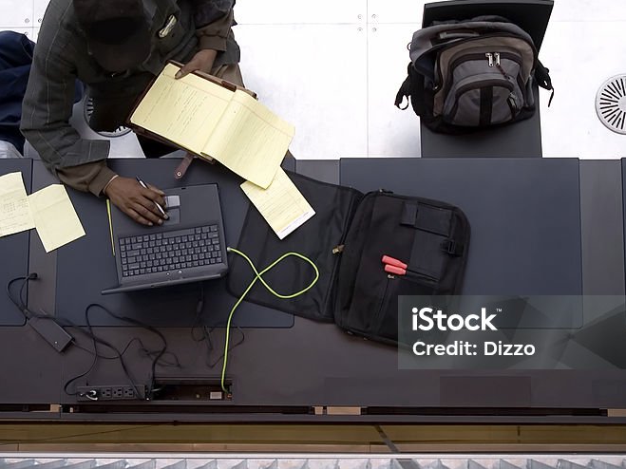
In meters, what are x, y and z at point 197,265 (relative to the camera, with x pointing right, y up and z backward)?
(-0.30, -0.08, -1.69)

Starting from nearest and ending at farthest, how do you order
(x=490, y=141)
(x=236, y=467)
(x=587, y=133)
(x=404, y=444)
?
(x=236, y=467), (x=404, y=444), (x=490, y=141), (x=587, y=133)

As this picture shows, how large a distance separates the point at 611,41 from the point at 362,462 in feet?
6.34

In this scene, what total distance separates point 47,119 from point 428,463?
4.12 ft

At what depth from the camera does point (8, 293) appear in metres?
1.72

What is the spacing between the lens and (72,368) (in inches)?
67.1

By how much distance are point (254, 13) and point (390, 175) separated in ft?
3.60

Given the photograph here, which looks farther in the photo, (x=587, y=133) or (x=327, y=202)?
(x=587, y=133)

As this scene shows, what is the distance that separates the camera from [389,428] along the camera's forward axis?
170cm

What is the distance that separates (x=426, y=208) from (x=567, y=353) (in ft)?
1.68

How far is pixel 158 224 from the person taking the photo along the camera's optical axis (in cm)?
170

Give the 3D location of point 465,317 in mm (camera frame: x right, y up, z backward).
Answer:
(390, -212, -1689)

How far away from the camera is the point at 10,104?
78.8 inches

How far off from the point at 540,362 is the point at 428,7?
99cm

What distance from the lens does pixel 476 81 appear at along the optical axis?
1701mm

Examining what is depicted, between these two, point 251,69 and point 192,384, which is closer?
point 192,384

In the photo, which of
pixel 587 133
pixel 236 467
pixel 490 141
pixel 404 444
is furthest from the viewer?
pixel 587 133

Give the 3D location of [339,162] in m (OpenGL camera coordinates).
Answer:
(0.07, 0.19, -1.75)

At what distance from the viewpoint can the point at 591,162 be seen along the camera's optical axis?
1720 mm

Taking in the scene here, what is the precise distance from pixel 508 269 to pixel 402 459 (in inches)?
25.9

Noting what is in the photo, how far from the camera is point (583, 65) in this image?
242cm

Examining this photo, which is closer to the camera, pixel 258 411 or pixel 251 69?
pixel 258 411

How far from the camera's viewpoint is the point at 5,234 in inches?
68.3
